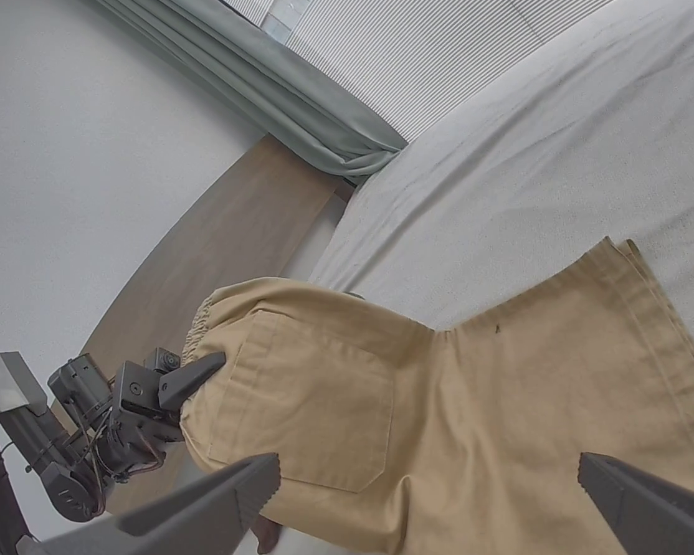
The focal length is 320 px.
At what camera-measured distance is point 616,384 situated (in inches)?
6.13

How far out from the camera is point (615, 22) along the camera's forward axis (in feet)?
1.484

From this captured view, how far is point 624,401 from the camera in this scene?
0.145m

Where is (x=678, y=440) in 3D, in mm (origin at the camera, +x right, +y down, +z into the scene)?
(177, 91, 103)

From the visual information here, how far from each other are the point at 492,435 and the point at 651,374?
128 mm

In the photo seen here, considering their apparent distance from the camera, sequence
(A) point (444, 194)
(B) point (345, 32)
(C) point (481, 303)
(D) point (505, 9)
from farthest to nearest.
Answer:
(B) point (345, 32), (D) point (505, 9), (A) point (444, 194), (C) point (481, 303)

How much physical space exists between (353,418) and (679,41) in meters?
0.658

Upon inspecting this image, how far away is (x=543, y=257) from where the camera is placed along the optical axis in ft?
0.930

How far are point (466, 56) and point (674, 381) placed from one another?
1266mm

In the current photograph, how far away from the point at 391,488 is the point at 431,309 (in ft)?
0.760

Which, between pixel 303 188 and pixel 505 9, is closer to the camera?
pixel 505 9

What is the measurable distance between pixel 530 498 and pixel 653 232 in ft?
0.752

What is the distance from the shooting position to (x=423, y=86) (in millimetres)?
1156

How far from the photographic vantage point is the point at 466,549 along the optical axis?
0.161 metres

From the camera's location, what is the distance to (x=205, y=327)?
11.27 inches

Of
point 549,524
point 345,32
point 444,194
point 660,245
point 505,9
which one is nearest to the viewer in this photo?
point 549,524

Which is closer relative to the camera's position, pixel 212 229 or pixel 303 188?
pixel 212 229

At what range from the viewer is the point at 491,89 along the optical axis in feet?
2.789

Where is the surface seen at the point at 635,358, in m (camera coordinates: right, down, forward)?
(0.184, 0.052, 0.151)

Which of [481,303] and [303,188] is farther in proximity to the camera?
[303,188]

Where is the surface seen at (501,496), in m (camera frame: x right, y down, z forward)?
(0.102, 0.156, 0.180)

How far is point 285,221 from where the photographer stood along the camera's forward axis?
126.9 cm

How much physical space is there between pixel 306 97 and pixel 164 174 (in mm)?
606
